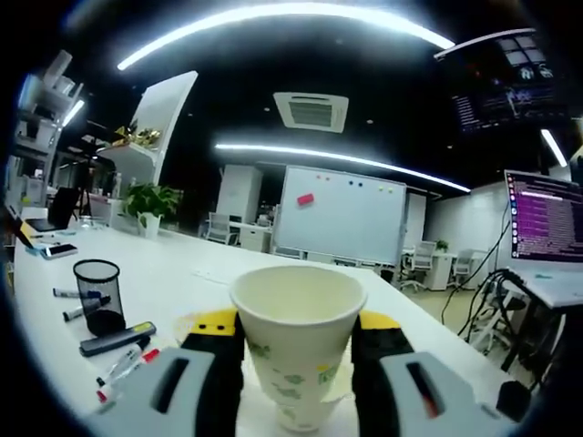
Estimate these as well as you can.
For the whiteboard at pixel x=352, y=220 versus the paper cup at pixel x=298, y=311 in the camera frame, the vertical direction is up.
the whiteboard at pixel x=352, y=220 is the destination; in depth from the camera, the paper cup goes farther
